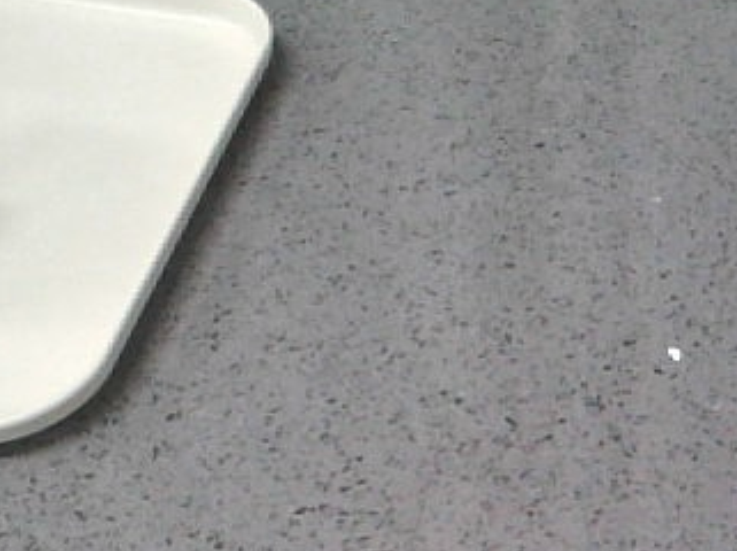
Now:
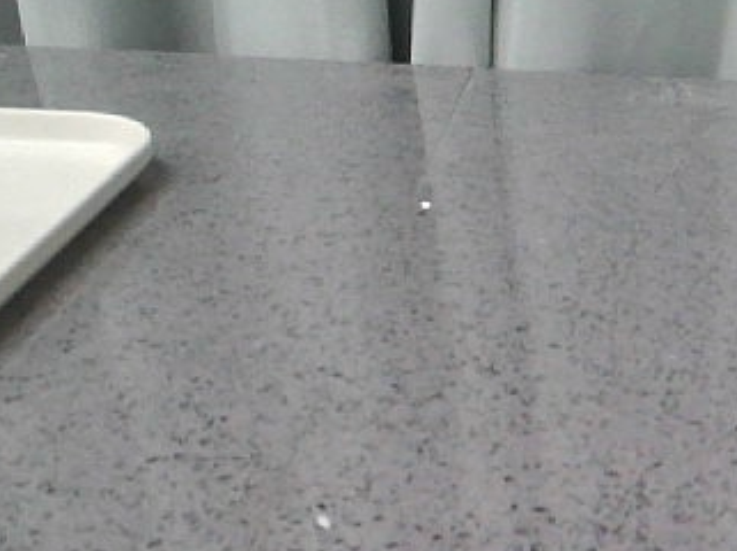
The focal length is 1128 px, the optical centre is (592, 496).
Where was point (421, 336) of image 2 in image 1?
[535, 348]
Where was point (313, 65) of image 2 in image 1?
out of view
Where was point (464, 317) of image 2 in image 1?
[576, 322]
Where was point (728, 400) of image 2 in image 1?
out of view
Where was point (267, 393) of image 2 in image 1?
[396, 425]
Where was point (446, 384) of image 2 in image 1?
[556, 423]
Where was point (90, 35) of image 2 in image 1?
out of view
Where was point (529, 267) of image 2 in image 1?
[642, 244]
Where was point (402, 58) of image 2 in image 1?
out of view
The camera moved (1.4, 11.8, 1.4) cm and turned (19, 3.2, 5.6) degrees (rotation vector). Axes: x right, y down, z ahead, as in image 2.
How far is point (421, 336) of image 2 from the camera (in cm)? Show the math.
Same point in image 1: (535, 348)
Lens distortion: small
With the camera's turn undone = (535, 348) rotated by (-19, -3.2, -5.6) degrees = (474, 735)
Shift in y = 735 − 336 = 399 px
Pixels from centre = 735 − 496 = 239 px
Depth = (focal length × move down − pixels from centre × move ahead) / shift = (1128 × 11.8 − 239 × 1.4) / 399 = (13310.4 − 334.6) / 399 = 12975.8 / 399 = 32.5 cm
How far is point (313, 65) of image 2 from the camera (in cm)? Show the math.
Same point in image 1: out of view, so can't triangulate
Depth by eye ≈ 57.0 cm
